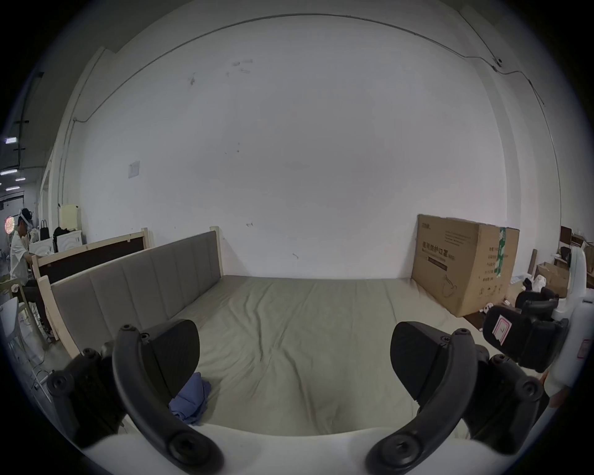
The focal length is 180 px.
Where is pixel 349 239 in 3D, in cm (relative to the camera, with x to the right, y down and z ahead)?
(36.5, 0.8, 119.6)

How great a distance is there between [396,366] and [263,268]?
1.26 metres

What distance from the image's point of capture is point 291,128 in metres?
1.08

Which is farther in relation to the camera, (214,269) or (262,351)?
(214,269)

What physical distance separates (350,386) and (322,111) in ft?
4.93

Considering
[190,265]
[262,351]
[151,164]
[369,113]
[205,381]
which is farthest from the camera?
[151,164]

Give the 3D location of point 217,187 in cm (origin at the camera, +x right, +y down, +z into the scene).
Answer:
(-60.1, -37.8, 119.8)

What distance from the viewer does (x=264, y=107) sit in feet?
3.49

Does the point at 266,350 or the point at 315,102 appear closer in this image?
the point at 266,350

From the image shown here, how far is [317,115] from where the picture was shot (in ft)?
3.45

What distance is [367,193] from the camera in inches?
44.47

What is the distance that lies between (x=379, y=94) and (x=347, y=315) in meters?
1.55

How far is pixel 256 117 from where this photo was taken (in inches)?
42.63

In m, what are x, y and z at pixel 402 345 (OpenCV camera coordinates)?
(0.052, 0.053, 0.067)

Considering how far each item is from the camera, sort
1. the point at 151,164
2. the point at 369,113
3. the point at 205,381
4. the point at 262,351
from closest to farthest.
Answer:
the point at 205,381
the point at 262,351
the point at 369,113
the point at 151,164

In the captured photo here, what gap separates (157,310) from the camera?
0.59m

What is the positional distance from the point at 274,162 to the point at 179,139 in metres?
0.92

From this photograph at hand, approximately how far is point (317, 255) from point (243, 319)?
682 mm

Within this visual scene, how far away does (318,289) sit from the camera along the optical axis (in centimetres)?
107.1

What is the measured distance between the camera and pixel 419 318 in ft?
2.22

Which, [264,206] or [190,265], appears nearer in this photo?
[190,265]

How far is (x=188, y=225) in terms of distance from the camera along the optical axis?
1.27m

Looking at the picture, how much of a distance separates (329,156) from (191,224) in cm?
118.3
